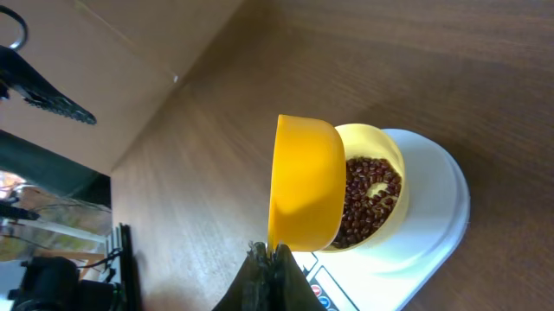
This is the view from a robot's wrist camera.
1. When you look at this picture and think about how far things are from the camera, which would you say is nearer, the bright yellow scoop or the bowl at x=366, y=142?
The bright yellow scoop.
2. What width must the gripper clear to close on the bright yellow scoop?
1 inch.
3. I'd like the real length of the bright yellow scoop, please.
2 inches.
